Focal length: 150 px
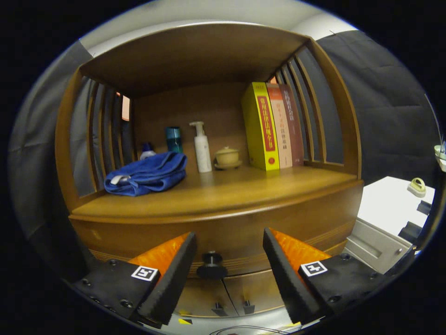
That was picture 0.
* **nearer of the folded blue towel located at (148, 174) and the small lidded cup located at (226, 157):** The folded blue towel
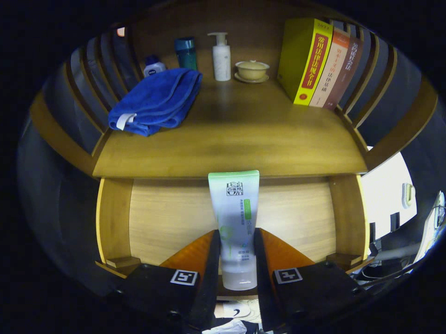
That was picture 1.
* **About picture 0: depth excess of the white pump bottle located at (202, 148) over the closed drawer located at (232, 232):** 0.357 m
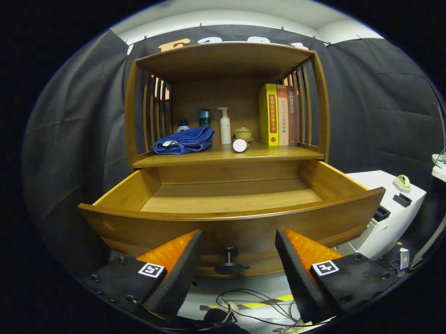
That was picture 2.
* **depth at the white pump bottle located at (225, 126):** 0.646 m
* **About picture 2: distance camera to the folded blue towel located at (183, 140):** 0.474 m
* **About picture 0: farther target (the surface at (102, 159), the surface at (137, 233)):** The surface at (102, 159)
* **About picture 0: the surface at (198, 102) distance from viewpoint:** 0.547 m
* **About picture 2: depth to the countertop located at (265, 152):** 0.413 m
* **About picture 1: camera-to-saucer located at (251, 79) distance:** 0.327 m
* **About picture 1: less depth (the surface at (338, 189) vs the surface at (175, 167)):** The surface at (175, 167)
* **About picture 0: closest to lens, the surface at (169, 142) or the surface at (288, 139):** The surface at (288, 139)
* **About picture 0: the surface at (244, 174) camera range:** 0.395 m
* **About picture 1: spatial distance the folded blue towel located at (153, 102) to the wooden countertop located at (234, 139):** 0.171 m
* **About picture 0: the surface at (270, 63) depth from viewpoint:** 0.367 m
